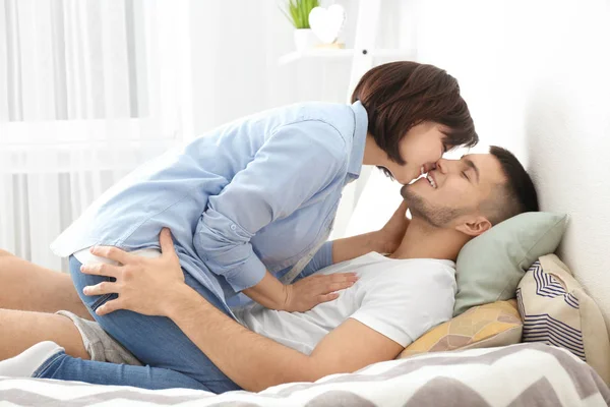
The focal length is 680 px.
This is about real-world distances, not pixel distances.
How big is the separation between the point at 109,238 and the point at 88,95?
182cm

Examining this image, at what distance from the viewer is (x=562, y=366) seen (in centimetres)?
96

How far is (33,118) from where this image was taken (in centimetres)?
294

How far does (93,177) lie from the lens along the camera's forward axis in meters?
2.94

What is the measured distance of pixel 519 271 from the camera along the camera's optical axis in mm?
1321

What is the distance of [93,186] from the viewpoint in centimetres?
294

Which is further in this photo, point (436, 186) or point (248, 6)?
point (248, 6)

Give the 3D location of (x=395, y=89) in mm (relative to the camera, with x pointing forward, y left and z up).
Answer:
(1446, -194, 244)

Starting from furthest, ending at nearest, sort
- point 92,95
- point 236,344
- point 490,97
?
1. point 92,95
2. point 490,97
3. point 236,344

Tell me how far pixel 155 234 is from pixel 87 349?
0.82 feet

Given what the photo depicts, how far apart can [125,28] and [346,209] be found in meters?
1.29

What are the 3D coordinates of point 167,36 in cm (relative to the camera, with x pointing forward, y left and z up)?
(302, 61, 74)

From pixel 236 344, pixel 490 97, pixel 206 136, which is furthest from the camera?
pixel 490 97

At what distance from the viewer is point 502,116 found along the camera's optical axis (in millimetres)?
1701

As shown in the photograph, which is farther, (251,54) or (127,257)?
(251,54)

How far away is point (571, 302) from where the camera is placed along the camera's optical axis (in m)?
1.11

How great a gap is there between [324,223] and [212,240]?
28 centimetres

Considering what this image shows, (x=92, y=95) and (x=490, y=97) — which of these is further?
(x=92, y=95)

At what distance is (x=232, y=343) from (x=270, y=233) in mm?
282

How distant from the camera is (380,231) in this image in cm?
174

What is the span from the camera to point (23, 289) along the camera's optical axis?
153 centimetres

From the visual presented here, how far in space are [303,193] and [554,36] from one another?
560 mm

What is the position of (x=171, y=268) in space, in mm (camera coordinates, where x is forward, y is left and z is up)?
(1263, 249, -120)
